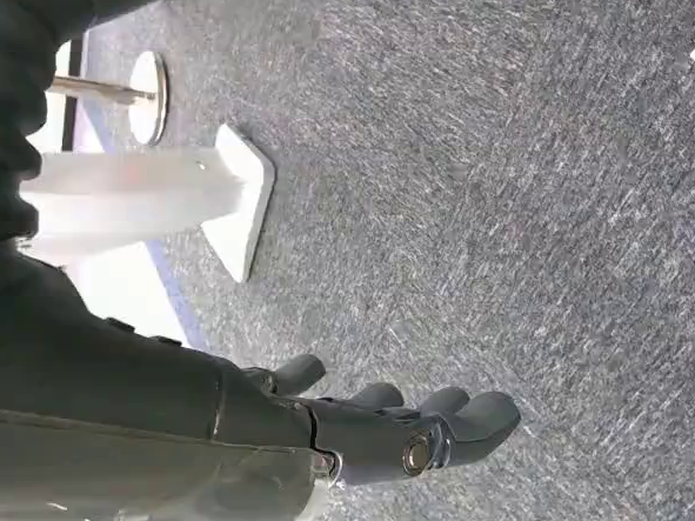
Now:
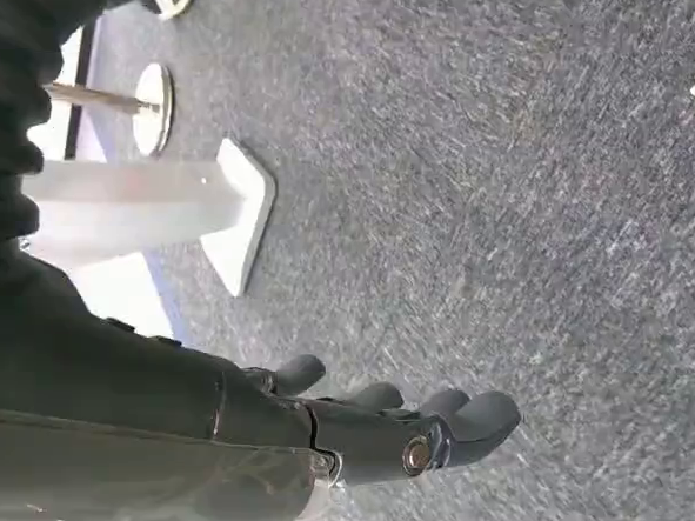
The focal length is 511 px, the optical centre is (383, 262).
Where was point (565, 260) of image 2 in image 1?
[566, 232]
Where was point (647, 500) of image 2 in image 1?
[653, 466]
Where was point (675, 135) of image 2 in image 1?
[675, 102]
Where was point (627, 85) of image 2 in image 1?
[625, 52]
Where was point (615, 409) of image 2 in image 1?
[620, 379]
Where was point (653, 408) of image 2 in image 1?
[657, 376]
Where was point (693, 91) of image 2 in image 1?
[692, 55]
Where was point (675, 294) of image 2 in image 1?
[678, 262]
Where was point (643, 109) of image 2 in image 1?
[642, 77]
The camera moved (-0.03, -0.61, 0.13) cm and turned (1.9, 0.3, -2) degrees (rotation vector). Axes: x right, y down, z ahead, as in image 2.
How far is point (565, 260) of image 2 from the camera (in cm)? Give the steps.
Same point in image 1: (566, 232)
Lens distortion: small
With the camera's turn undone = (566, 232) rotated by (-1.9, -0.3, 2) degrees = (563, 255)
Shift in y = 255 - 260 = -5 px, too small to triangulate
Depth ≈ 71.8 cm
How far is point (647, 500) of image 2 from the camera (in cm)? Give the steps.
Same point in image 1: (653, 466)
Lens distortion: small
With the camera's turn undone = (653, 466) rotated by (-1.9, -0.3, 2) degrees = (646, 495)
Shift in y = 495 - 500 = -5 px, too small to triangulate
Depth ≈ 63.5 cm
